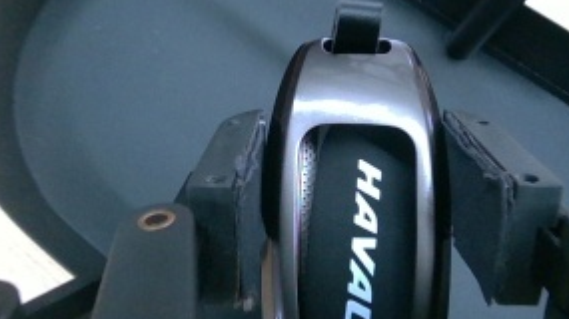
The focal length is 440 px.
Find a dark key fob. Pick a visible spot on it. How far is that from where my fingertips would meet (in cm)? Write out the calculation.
Where the fingertips would meet: at (351, 144), depth: about 11.2 cm
Dark key fob: at (354, 200), depth: about 8.4 cm
Forward = object depth - fingertip depth = 8.4 - 11.2 = -2.8 cm
Right of the fingertips: about -0.2 cm
Down from the fingertips: about 0.9 cm
Distance = sqrt(forward^2 + right^2 + down^2) = sqrt((-2.8)^2 + (-0.2)^2 + 0.9^2) = 2.9 cm
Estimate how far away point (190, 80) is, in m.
0.168
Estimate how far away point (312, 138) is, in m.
0.088
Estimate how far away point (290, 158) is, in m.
0.087
